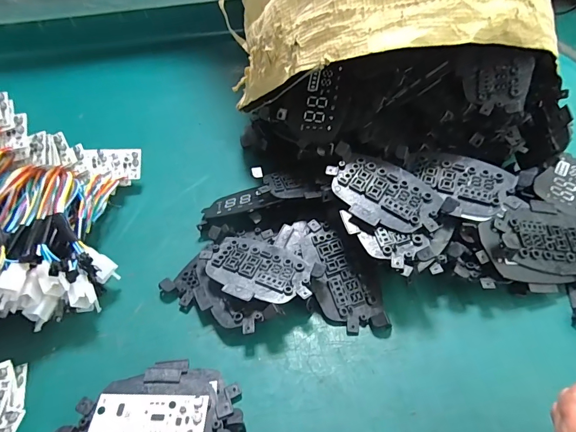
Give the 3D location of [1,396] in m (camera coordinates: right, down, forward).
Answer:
(-0.206, 0.130, 0.273)

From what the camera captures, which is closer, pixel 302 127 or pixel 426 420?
pixel 426 420

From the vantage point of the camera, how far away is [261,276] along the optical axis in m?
0.343

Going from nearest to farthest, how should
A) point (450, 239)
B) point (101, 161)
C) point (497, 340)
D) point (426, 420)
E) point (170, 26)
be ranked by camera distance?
point (426, 420) → point (497, 340) → point (450, 239) → point (101, 161) → point (170, 26)

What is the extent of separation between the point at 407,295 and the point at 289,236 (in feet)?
0.412

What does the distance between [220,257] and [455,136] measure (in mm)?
291

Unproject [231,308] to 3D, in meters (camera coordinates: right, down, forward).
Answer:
(-0.050, 0.081, 0.336)

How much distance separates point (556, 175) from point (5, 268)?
55.1cm

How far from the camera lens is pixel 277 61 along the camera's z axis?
15.25 inches

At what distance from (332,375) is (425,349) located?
3.18 inches

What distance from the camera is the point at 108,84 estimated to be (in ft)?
2.326

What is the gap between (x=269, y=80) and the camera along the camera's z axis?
1.315ft

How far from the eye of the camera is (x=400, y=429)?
0.901 ft

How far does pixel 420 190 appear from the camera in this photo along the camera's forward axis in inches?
13.86

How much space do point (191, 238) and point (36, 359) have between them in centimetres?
17.6

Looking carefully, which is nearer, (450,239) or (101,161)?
(450,239)

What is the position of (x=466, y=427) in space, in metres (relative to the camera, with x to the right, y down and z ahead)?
(0.129, 0.152, 0.274)

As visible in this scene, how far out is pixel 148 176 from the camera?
49.9 cm

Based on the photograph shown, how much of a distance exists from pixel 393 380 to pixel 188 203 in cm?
30.0

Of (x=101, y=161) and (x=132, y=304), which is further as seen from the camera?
(x=101, y=161)

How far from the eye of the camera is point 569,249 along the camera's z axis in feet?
1.132

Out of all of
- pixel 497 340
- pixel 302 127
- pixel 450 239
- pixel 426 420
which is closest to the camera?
pixel 426 420

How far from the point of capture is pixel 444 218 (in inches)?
14.10
